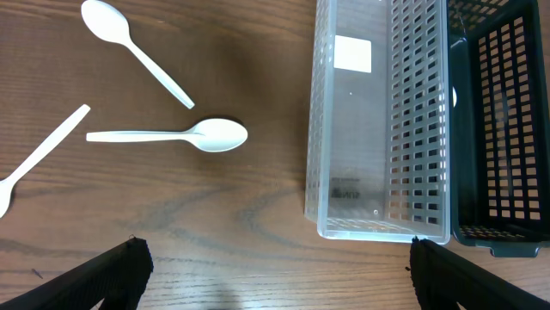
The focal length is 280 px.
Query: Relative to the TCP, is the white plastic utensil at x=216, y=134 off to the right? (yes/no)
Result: No
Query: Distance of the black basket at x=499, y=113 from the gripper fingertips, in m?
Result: Around 0.389 m
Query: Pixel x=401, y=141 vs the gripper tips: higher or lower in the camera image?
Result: Higher
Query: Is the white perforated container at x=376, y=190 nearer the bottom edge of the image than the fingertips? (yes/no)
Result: No
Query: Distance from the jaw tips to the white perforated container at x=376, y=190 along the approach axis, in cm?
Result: Around 22.0 cm
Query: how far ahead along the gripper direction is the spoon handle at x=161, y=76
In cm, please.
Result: Around 24.7 cm
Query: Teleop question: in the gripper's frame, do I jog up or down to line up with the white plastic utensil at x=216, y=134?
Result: Down
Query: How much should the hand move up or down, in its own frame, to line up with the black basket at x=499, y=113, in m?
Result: Down: 0.034 m
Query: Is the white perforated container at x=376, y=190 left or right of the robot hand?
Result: Right
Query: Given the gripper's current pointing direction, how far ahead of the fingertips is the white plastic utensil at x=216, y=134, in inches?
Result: Around 8.6 in
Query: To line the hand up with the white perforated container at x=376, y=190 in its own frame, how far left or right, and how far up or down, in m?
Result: Right: 0.123 m, down: 0.119 m
